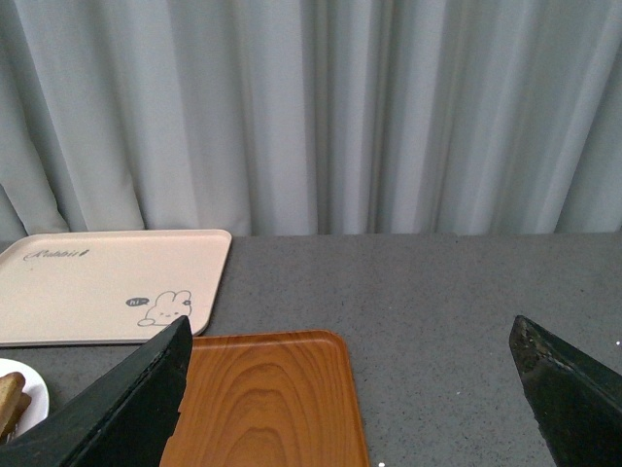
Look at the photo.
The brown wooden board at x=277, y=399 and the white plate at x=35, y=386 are 25.2cm apart.
